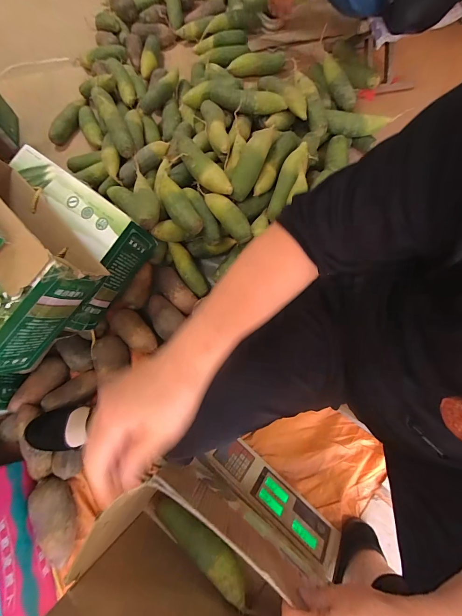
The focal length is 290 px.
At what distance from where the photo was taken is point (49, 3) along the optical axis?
1181 millimetres

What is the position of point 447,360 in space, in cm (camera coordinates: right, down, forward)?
(18.0, 4.4, 24.3)

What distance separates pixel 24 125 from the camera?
3.323 feet

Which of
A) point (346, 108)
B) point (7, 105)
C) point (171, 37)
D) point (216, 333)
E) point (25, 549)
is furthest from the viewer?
point (171, 37)

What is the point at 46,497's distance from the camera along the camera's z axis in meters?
0.613

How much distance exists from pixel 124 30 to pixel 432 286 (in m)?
1.416

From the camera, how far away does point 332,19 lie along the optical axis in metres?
1.097

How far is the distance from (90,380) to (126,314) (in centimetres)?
18.3

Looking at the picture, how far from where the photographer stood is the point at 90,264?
588 millimetres

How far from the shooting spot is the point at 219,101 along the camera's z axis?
0.822 meters

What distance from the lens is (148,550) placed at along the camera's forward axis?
49.6 centimetres

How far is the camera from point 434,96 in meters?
1.044

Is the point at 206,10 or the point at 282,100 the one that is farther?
the point at 206,10

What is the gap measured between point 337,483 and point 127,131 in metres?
1.035

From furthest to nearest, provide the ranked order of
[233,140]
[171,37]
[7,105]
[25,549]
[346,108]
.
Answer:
[171,37]
[7,105]
[346,108]
[233,140]
[25,549]

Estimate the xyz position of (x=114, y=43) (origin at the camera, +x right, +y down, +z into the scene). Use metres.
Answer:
(-0.427, -0.965, 1.066)

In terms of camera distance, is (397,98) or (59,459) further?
(397,98)

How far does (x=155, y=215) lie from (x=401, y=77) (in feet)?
3.255

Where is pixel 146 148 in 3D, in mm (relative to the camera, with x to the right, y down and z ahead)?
(-236, -444, 814)

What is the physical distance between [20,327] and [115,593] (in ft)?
1.320

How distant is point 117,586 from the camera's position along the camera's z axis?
14.18 inches

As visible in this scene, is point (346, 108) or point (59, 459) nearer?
point (59, 459)

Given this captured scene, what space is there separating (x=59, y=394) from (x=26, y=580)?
344 mm
